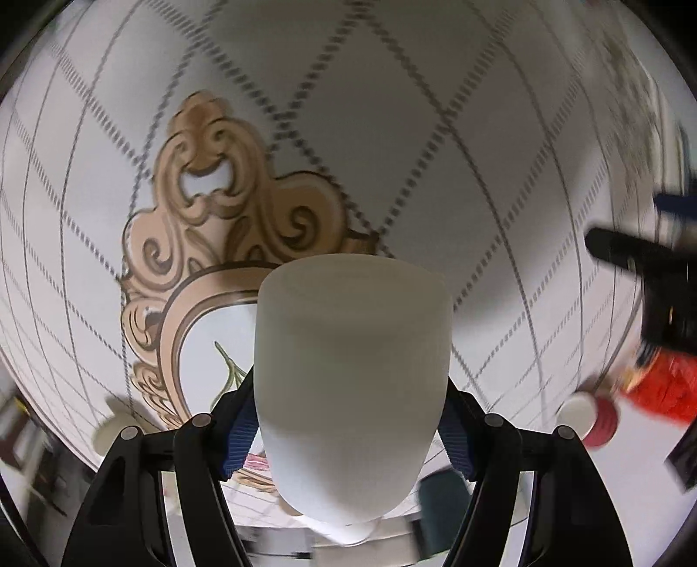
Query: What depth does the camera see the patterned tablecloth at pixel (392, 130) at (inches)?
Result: 3.3in
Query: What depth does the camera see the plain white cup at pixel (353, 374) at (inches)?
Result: 2.6in
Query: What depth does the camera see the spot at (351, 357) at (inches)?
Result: 2.6in
